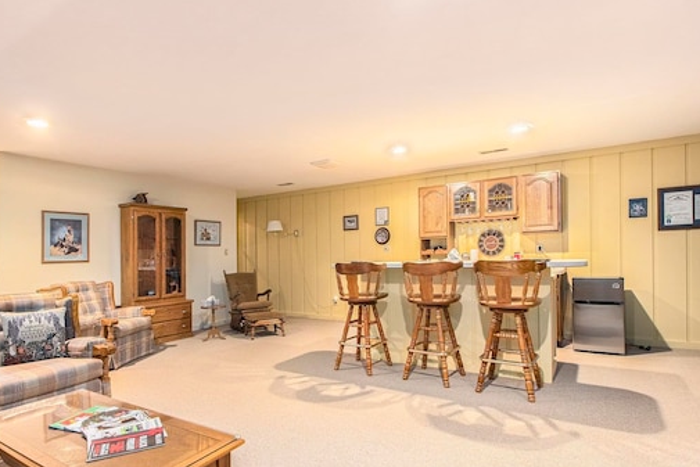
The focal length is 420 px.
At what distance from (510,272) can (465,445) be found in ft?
4.38

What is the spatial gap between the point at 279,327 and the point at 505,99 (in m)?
4.51

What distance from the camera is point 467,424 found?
282 centimetres

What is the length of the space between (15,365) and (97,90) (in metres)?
2.00

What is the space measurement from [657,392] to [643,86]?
237 centimetres

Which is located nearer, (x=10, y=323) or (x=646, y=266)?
(x=10, y=323)

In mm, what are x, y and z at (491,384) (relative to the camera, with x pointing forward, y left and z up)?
(3607, -1198, -1285)

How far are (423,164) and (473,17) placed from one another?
148 inches

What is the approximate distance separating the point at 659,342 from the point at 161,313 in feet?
20.3

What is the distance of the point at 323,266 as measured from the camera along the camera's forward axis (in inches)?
297

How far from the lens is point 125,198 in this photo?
5832 millimetres

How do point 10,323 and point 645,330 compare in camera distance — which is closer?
point 10,323

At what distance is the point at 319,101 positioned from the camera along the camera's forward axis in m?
3.35

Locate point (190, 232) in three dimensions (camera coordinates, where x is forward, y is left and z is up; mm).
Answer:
(6698, 2578, 22)

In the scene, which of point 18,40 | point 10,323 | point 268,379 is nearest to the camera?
point 18,40

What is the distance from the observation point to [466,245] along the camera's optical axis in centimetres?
607

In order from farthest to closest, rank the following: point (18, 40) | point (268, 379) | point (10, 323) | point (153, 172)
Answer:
point (153, 172)
point (268, 379)
point (10, 323)
point (18, 40)

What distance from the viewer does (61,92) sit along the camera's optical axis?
2.98m

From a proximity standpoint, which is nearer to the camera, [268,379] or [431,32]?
[431,32]

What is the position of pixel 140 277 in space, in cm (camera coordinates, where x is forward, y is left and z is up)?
(563, 286, -61)

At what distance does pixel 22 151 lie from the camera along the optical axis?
4647 millimetres

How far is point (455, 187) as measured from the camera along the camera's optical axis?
5892mm

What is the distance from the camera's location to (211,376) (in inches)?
157
